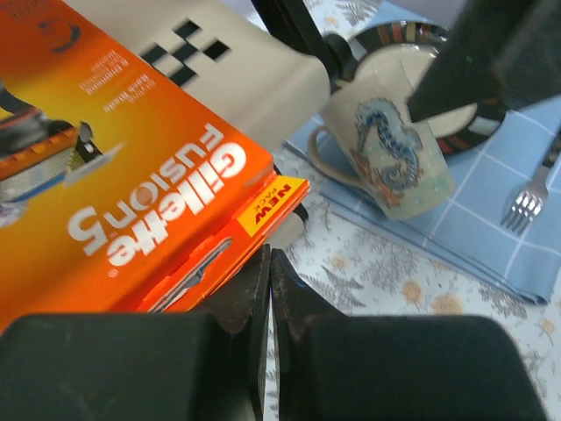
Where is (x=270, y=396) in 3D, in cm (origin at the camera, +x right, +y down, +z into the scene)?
(-0.1, 5.2, 9.8)

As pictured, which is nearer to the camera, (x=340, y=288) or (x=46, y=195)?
(x=46, y=195)

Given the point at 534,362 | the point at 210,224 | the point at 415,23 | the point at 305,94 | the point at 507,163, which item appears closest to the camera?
the point at 210,224

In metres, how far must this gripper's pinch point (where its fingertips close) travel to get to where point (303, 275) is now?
0.225

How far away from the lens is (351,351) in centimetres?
3.1

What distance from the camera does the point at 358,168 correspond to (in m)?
0.349

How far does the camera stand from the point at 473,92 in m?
0.171

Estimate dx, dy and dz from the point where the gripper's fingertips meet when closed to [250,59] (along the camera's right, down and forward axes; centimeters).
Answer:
(-1.1, -9.9, 3.1)

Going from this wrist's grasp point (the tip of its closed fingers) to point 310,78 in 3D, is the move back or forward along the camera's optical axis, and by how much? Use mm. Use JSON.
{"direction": "forward", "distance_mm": 26}

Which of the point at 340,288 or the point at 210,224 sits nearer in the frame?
the point at 210,224

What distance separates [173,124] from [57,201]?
0.053 metres

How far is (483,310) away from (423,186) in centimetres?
14.8

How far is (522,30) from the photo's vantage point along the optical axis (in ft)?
0.284

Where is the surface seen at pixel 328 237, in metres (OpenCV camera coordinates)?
(0.061, 0.026, 0.383)

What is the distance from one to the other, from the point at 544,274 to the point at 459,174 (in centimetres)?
13.7

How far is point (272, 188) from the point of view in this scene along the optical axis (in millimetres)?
124

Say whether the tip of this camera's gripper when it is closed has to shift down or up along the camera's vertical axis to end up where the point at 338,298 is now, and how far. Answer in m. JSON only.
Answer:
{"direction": "down", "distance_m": 0.070}

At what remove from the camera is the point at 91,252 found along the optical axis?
120mm

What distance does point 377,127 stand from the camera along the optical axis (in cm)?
31.3

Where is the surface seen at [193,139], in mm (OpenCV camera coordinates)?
(-31, -29, 134)

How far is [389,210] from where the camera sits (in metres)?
0.349

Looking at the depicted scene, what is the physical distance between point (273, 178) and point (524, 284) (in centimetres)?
34.7

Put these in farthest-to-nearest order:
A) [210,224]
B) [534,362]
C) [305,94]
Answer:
[534,362] → [305,94] → [210,224]

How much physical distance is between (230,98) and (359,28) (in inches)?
17.26

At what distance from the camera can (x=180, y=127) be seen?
0.452ft

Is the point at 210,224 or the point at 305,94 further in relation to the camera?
the point at 305,94

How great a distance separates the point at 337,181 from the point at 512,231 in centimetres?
20.2
